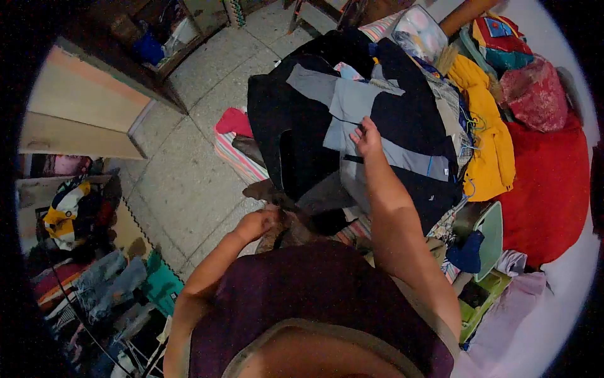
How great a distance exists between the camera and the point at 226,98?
120.6 centimetres

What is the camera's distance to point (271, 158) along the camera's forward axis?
0.697 meters

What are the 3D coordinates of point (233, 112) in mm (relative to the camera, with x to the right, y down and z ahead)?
(-310, -308, 682)

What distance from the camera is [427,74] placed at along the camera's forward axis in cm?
52.9

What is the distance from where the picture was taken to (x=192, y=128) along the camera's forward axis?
121.7 cm

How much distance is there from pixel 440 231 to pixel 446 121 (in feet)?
1.838

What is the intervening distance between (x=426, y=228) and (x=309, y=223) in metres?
0.474

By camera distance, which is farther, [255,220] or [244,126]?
[244,126]

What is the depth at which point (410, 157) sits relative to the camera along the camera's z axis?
59.2 centimetres

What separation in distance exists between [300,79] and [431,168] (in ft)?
1.832

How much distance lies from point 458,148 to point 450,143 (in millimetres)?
37

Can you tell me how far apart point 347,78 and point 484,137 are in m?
0.633

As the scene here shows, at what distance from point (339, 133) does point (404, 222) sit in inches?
16.54

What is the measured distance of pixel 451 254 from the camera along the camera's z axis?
82.9 centimetres

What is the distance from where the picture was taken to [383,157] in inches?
18.91

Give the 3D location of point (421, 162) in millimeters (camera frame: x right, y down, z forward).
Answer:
(375, -92, 578)

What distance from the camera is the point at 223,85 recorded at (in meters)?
1.206

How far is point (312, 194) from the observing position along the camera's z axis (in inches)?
29.14

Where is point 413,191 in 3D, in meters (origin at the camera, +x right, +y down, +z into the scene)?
(0.359, 0.004, 0.610)
